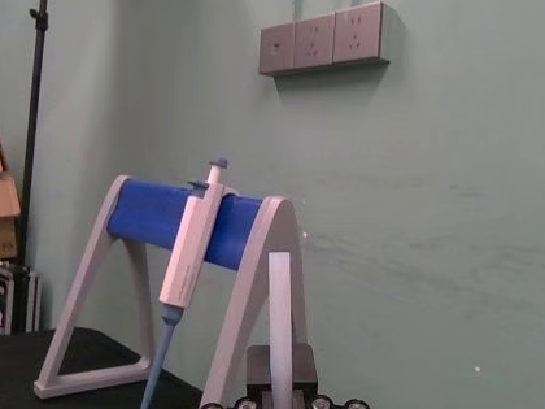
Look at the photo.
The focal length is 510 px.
| line length the spot at <358, 299> to the spot at <94, 170> (mm) | 994 |
| the spot at <361, 49> ↔ the spot at <440, 174> distance (mm) | 230 |
| depth reading for the spot at <440, 174> (mm) | 746 |
| the spot at <212, 57> camera distance (mm) | 1122 |
